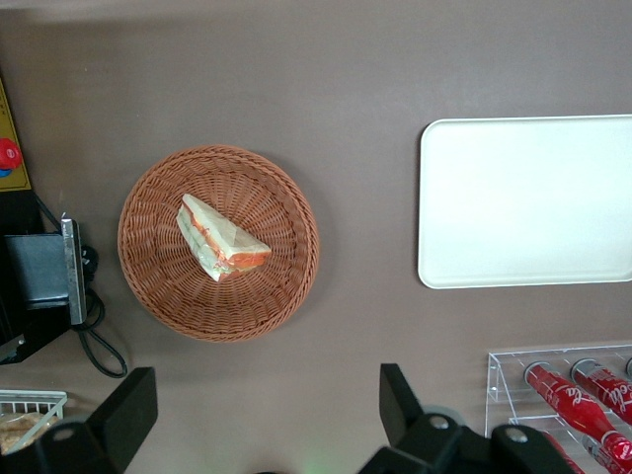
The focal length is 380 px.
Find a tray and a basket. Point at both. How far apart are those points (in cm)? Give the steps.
Tray: pixel (523, 202), depth ≈ 61.0 cm
Basket: pixel (157, 286), depth ≈ 59.4 cm
Gap across the image ≈ 59.4 cm
Depth gap = 61.0 − 59.4 = 1.6 cm
Distance = √(gap across the image² + depth gap²) = √(59.4² + 1.6²) = 59.4 cm
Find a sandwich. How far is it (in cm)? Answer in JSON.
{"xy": [218, 241], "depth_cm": 49.6}
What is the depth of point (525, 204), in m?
0.61
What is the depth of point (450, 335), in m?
0.66
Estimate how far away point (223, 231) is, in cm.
51.6
